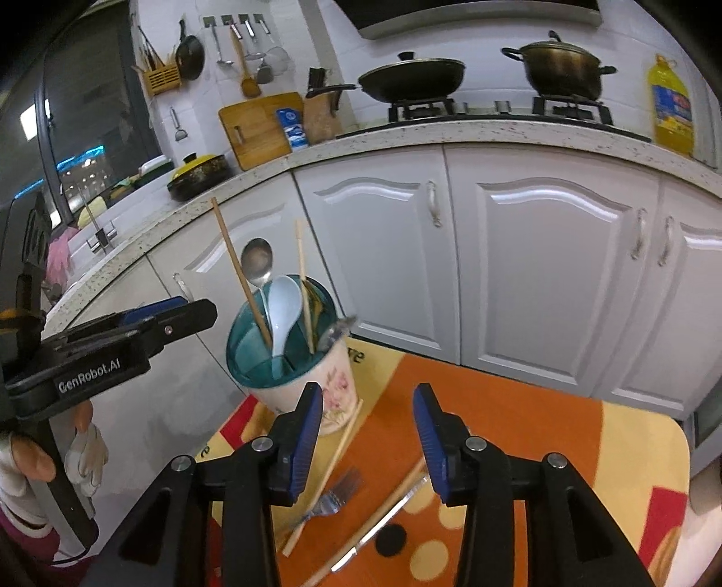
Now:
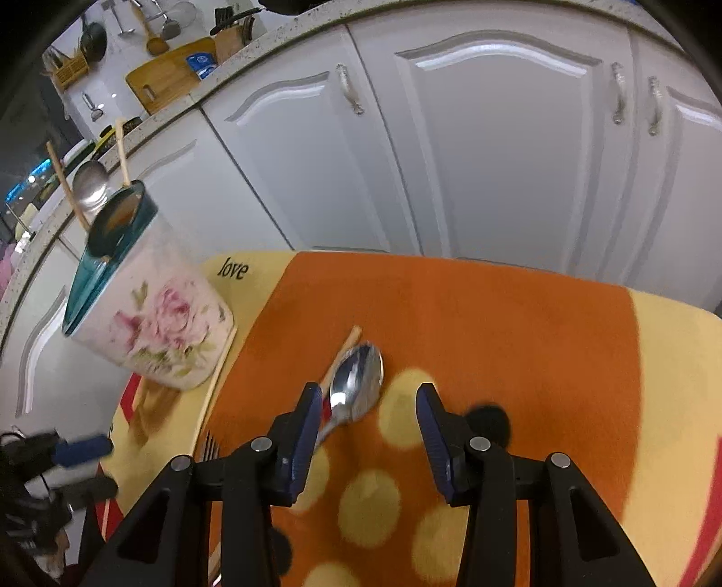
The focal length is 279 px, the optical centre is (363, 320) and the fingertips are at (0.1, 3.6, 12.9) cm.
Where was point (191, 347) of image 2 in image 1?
[339, 411]
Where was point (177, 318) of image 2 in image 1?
[341, 392]
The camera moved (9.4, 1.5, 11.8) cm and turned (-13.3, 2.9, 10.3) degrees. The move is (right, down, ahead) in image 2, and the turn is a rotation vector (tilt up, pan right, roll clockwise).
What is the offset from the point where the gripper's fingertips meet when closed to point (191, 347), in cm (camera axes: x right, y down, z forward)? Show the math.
In image 1: (339, 411)
Lens distortion: too large to triangulate
Depth ≈ 17.0 cm
Right of the camera ≈ -12.2 cm
Down from the camera ≈ 1.9 cm
From the fingertips = (right, down, depth) - fingertips = (-12.2, 1.9, 17.0) - (0.1, 3.6, 12.9) = (-12.3, -1.7, 4.1) cm
Between the fingers? no
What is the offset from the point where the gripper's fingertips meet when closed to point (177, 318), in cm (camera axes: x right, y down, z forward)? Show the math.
In image 1: (341, 392)
Lens distortion: too large to triangulate
Depth ≈ 15.4 cm
Right of the camera ≈ -12.2 cm
Down from the camera ≈ -0.1 cm
From the fingertips = (right, down, depth) - fingertips = (-12.2, -0.1, 15.4) - (0.1, 3.6, 12.9) = (-12.3, -3.7, 2.5) cm
Between the fingers? no
